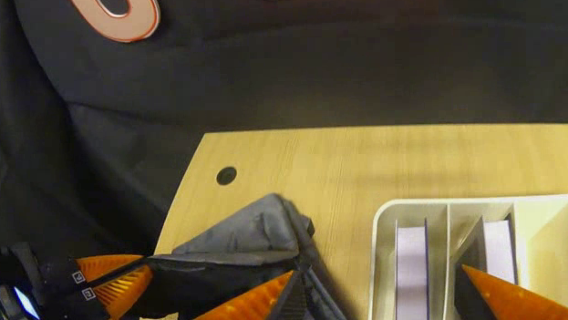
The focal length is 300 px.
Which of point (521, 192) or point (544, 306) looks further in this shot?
point (521, 192)

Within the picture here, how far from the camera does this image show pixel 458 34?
32.9cm

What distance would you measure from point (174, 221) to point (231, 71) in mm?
414

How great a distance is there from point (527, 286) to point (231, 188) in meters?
0.64

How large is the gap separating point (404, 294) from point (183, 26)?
0.55 metres

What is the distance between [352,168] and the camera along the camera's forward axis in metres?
0.59

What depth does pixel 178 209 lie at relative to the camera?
0.69 metres

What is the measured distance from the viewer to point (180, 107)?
0.72 metres

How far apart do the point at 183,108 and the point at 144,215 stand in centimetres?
78.9

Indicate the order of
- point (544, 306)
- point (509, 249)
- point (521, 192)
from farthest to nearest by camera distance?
point (521, 192) > point (509, 249) > point (544, 306)

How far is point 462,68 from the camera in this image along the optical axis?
1.282 ft

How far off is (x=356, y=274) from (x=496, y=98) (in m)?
0.45

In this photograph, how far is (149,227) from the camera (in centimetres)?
124.3

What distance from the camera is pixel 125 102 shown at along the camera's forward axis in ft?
2.36

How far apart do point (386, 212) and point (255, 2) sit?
37.8 centimetres

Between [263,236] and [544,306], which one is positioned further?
[263,236]

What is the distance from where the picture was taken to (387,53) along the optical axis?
16.21 inches

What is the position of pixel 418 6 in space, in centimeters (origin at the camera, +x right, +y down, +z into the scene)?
(16.3, -23.6, 30.9)

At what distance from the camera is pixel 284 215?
20.28 inches

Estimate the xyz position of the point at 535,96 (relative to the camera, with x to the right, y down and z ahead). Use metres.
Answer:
(0.460, -0.141, 0.383)

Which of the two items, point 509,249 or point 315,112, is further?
point 315,112

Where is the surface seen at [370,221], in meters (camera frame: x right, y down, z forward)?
(0.152, 0.127, 0.500)

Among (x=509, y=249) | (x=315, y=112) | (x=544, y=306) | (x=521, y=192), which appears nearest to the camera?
(x=544, y=306)
